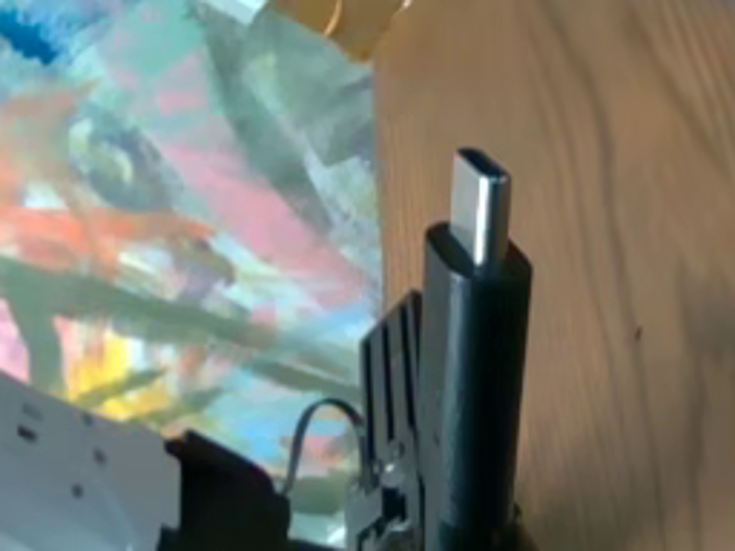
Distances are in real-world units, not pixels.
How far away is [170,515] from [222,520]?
0.082 ft

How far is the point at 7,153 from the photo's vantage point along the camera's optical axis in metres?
0.97

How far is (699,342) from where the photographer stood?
37.7 centimetres

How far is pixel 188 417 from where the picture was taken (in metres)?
1.30

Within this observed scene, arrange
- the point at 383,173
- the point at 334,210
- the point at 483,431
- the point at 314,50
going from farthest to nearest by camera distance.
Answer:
the point at 334,210 → the point at 314,50 → the point at 383,173 → the point at 483,431

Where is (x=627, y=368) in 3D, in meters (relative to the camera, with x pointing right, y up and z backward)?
(0.116, -0.041, -0.410)

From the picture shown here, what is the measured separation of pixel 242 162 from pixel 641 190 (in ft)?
1.98

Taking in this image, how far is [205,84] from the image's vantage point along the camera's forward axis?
912 mm

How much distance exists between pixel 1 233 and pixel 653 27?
2.607ft

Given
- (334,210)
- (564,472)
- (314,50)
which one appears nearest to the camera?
(564,472)

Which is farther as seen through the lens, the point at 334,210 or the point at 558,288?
the point at 334,210

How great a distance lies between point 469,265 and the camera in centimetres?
7.8

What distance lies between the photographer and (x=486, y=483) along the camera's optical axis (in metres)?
0.08

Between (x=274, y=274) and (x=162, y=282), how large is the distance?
13.2cm

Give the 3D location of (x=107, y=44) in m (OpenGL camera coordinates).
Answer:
(-0.240, 0.215, -0.879)

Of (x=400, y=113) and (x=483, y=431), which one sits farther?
(x=400, y=113)

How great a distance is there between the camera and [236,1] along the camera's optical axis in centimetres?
83.8

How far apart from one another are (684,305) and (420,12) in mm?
471

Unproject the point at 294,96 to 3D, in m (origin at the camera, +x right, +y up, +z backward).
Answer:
(-0.071, 0.177, -0.924)

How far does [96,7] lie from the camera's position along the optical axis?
85.2 centimetres

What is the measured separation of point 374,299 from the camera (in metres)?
1.13

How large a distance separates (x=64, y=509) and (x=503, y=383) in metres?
0.29

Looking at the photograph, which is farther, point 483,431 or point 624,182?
point 624,182
